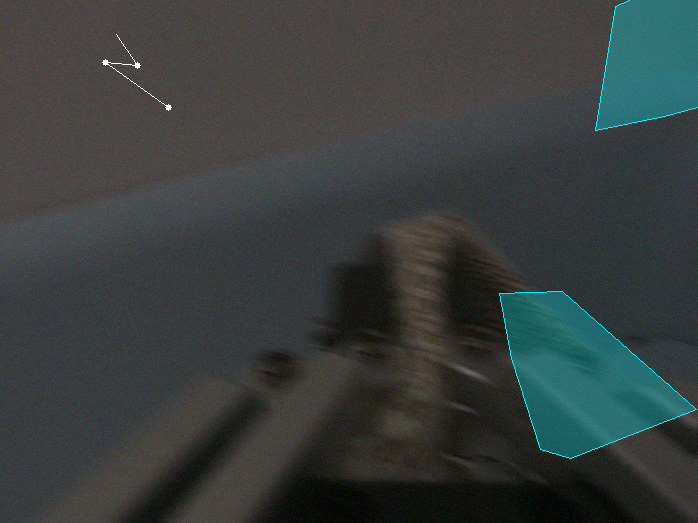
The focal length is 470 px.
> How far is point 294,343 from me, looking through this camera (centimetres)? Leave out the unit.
47.5
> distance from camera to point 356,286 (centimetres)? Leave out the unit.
15.8
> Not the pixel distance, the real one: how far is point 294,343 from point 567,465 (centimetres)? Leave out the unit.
39.4
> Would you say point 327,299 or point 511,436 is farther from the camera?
point 327,299
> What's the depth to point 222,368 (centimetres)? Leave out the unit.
45.6
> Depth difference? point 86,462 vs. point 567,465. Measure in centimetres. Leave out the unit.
35.3
